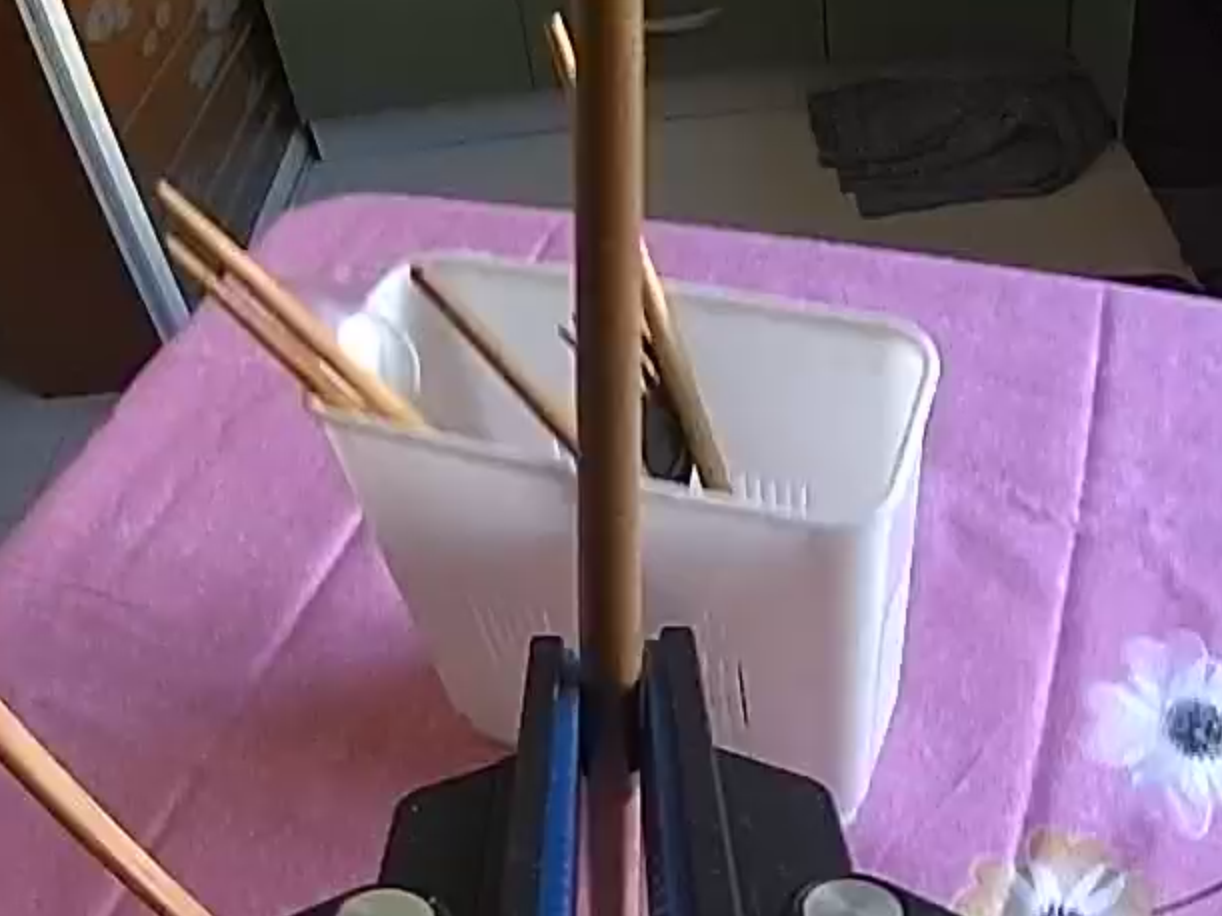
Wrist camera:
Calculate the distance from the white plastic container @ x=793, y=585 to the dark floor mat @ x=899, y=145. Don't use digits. one hundred seventy-one centimetres
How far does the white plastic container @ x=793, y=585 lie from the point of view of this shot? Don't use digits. twenty-six centimetres
